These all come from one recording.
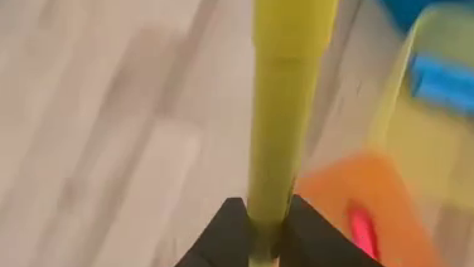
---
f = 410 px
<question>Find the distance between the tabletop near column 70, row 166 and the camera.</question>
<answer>Roughly 342 millimeters from the viewpoint.</answer>
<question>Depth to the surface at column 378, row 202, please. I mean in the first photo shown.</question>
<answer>Around 328 millimeters.</answer>
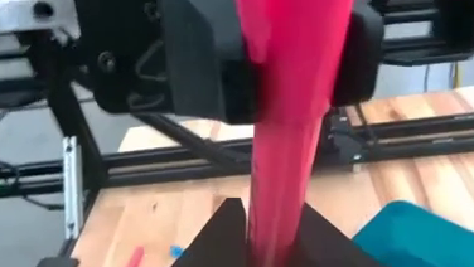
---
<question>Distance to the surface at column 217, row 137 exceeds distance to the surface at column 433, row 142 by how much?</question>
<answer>The surface at column 217, row 137 sits 125 millimeters further back.</answer>
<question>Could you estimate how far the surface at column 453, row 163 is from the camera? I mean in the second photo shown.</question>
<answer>595 millimeters, roughly.</answer>
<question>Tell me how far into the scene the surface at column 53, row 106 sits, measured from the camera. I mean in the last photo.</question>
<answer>It's about 592 millimeters away.</answer>
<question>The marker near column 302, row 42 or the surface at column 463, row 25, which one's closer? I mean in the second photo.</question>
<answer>The marker near column 302, row 42, I think.</answer>
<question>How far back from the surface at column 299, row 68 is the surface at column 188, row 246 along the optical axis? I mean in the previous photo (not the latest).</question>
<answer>Around 266 millimeters, I think.</answer>
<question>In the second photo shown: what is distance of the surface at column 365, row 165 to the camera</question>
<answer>Maybe 622 millimeters.</answer>
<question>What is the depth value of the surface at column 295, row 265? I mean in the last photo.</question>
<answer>The surface at column 295, row 265 sits about 78 millimeters away.</answer>
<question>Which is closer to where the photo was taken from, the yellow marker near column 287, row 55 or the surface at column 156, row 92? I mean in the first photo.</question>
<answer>The yellow marker near column 287, row 55 sits closer.</answer>
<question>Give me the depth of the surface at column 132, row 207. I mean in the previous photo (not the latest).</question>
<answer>Somewhere near 335 millimeters.</answer>
